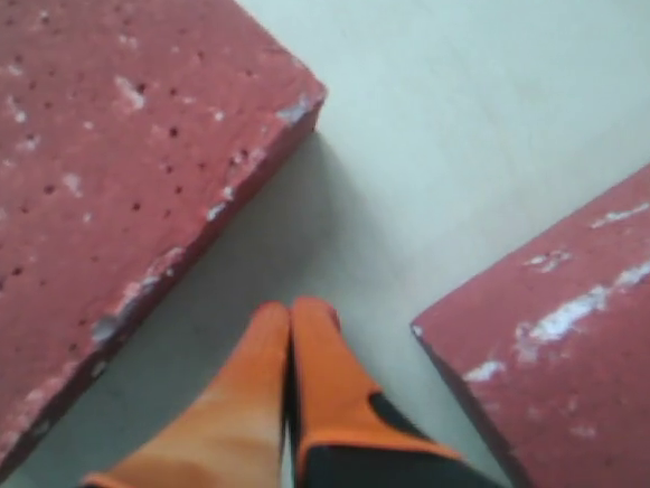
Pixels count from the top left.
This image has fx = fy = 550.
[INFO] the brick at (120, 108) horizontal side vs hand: left
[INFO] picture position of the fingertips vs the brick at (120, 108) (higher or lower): lower
